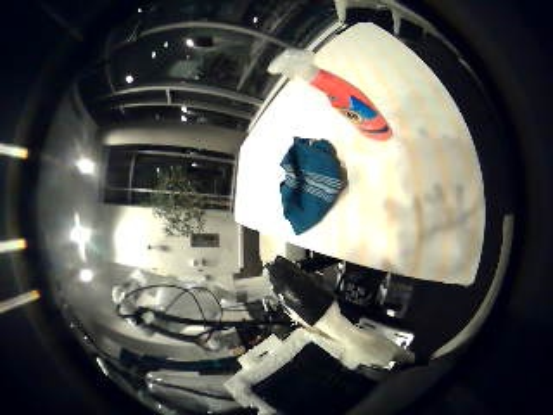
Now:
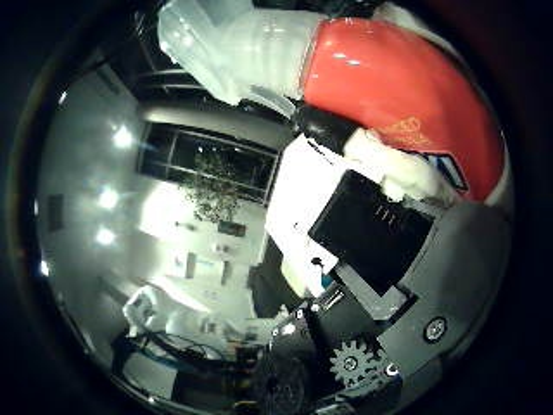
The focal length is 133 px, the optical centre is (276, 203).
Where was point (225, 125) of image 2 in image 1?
[182, 138]
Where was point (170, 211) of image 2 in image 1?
[140, 235]
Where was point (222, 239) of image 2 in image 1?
[197, 253]
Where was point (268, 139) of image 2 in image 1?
[225, 145]
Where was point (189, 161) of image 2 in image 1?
[150, 181]
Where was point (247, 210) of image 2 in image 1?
[216, 218]
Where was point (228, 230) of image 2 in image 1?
[202, 243]
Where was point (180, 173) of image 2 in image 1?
[143, 195]
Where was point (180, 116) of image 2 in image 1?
[138, 136]
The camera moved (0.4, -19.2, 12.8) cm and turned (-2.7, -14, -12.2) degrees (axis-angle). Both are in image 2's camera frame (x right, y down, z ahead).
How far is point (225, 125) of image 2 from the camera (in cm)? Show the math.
Same point in image 1: (182, 138)
Lens distortion: too large to triangulate
Depth by eye ≈ 229.7 cm
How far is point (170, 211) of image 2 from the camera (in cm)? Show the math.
Same point in image 1: (140, 235)
Lens distortion: too large to triangulate
Depth by eye ≈ 284.3 cm
